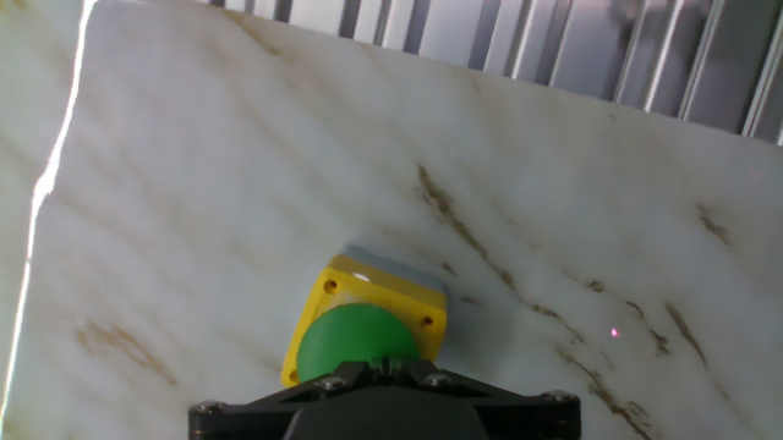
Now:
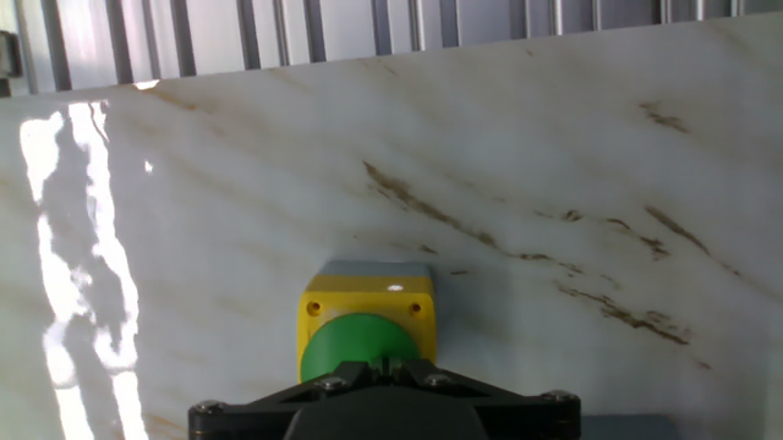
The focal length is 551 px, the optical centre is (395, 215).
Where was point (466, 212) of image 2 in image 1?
[498, 246]
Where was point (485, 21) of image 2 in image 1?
[582, 75]
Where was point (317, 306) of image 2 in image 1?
[334, 284]
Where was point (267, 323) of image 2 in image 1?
[267, 283]
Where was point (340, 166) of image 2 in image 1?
[395, 160]
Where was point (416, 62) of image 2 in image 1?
[505, 88]
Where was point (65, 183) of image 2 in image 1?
[122, 78]
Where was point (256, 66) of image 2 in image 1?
[348, 34]
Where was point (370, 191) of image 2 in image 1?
[415, 194]
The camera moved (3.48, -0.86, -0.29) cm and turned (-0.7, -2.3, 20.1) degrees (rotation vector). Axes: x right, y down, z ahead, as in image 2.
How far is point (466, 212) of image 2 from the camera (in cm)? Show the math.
Same point in image 1: (498, 246)
Lens distortion: small
With the camera's turn undone = (498, 246) rotated by (0.7, 2.3, -20.1) degrees = (524, 198)
Disparity in x = 524 - 466 = 58 px
Pixels from centre = 524 - 395 = 129 px
Depth = (focal length * move right - pixels from centre * move ahead) / disparity = (551 * 3.48 - 129 * (-0.29)) / 58 = (1917.48 - (-37.41)) / 58 = 1954.89 / 58 = 33.7 cm
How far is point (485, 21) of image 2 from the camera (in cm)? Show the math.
Same point in image 1: (582, 75)
Lens distortion: small
With the camera's turn undone = (582, 75) rotated by (0.7, 2.3, -20.1) degrees = (545, 6)
Disparity in x = 545 - 485 = 60 px
Pixels from centre = 545 - 395 = 150 px
Depth = (focal length * move right - pixels from centre * move ahead) / disparity = (551 * 3.48 - 150 * (-0.29)) / 60 = (1917.48 - (-43.5)) / 60 = 1960.98 / 60 = 32.7 cm
